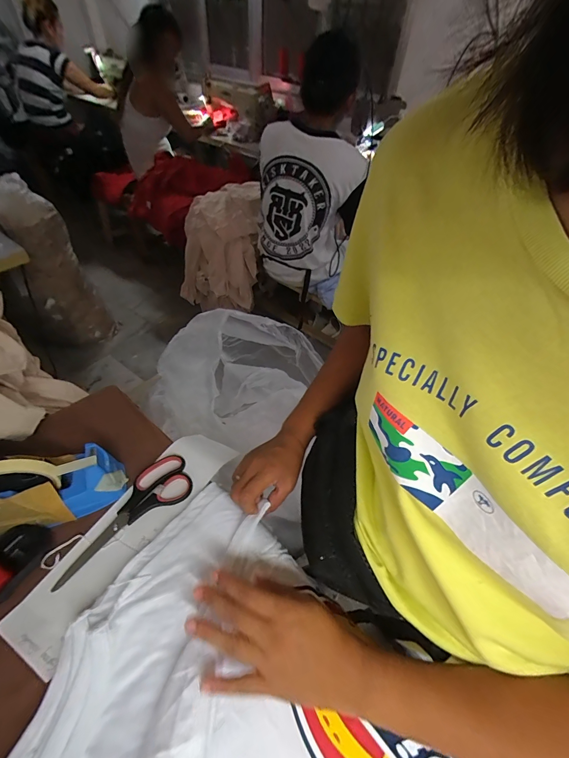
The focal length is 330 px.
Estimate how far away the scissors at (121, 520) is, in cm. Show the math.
Opposite edges: (52, 587), (192, 487)
Real size parallel to the image plane ≈ 21.8 cm
Size in pixels = √((192 − 52)² + (587 − 487)²) = 172 px
Distance = focal length × real size ÷ size in pixels = 330 × 21.8 ÷ 172 = 41.8 cm
